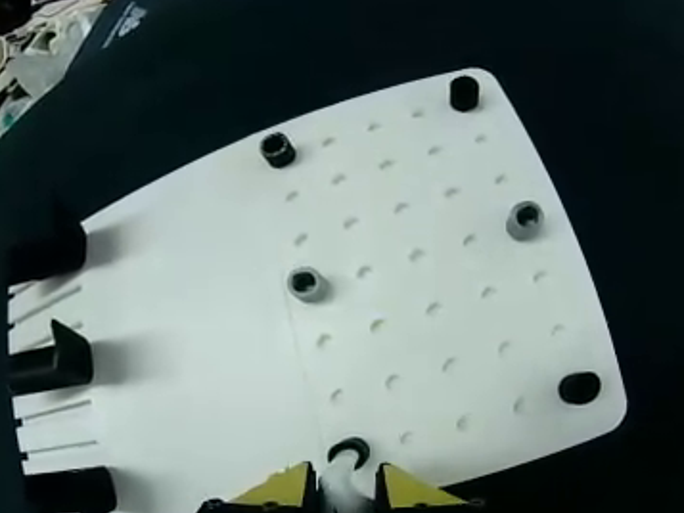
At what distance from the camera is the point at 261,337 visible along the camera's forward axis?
0.15 metres

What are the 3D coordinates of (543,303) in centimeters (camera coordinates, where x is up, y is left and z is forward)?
(-1.5, -7.0, 12.8)

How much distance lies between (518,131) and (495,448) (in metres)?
0.12

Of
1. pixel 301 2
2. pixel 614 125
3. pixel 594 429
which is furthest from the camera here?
pixel 301 2

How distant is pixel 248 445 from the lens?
136 mm

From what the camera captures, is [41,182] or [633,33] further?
[41,182]

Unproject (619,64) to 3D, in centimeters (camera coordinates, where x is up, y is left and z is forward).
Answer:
(10.8, -14.2, 15.8)

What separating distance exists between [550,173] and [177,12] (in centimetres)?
28.1

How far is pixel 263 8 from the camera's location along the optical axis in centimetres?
22.3

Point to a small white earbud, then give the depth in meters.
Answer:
[340, 500], 0.117 meters

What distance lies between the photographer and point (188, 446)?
0.461 feet

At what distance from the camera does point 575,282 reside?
12.7 cm

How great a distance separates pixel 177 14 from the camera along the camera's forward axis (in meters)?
0.25

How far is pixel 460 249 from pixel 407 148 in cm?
4.7

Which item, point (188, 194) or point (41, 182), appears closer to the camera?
point (188, 194)

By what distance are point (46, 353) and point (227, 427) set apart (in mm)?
94

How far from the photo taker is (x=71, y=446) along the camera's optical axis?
0.15 meters

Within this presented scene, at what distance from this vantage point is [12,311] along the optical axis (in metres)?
0.19

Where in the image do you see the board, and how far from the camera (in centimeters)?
[435, 217], 14.5 centimeters
